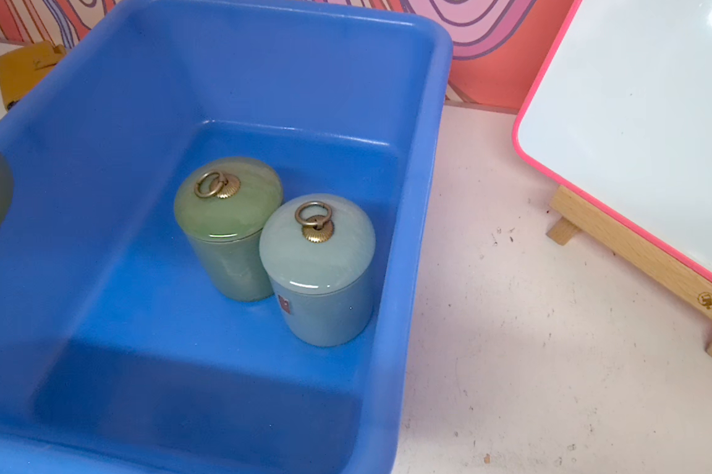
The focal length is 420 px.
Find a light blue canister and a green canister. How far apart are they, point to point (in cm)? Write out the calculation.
Light blue canister: at (316, 259), depth ≈ 27.5 cm
Green canister: at (226, 208), depth ≈ 29.6 cm
Difference in the image plane ≈ 7.5 cm
Depth difference = 29.6 - 27.5 = 2.1 cm
Total distance = √(difference in the image plane² + depth difference²) = √(7.5² + 2.1²) = 7.8 cm
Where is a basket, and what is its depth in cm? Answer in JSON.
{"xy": [419, 158], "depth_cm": 28.5}
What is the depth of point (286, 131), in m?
0.474
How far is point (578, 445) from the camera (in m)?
0.308
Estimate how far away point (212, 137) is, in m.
0.470
